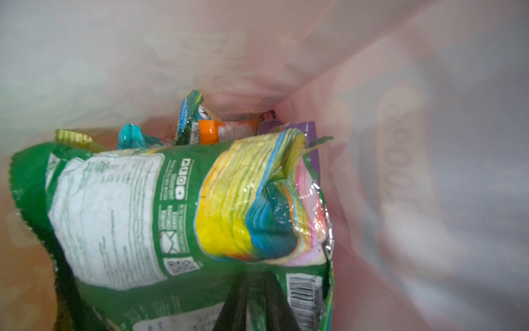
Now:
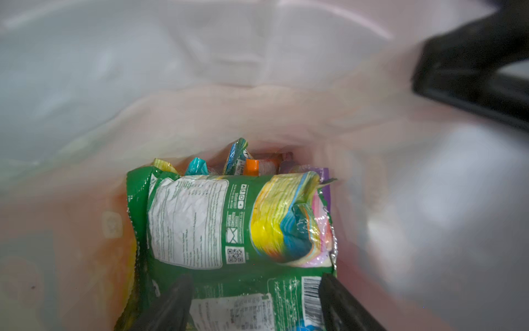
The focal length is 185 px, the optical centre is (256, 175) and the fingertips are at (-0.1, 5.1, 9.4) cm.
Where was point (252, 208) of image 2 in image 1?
[198, 197]
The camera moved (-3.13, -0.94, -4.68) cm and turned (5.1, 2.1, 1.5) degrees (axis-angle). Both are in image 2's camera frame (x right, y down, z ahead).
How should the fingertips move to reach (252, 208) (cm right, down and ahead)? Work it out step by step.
Match in image 1: (198, 197)
Lens distortion: small
Corrected for the turn = (198, 197) rotated by (-5.1, -2.1, -1.5) degrees = (190, 216)
Disparity in x = 190 − 252 = -62 px
Pixels from centre = 190 − 256 = -66 px
Depth = (focal length × move right − pixels from centre × move ahead) ÷ disparity = (185 × (-3.13) − (-66) × (-4.68)) ÷ (-62) = (-579.05 − 308.88) ÷ (-62) = -887.93 ÷ (-62) = 14.3 cm
Right of the camera ≈ -0.3 cm
Down from the camera ≈ 2.4 cm
From the fingertips = (right, down, depth) − fingertips = (-0.3, 2.4, 14.3) − (-0.1, 5.1, 9.4) = (-0.2, -2.7, 4.9) cm
Would the fingertips close on that exact spot? no
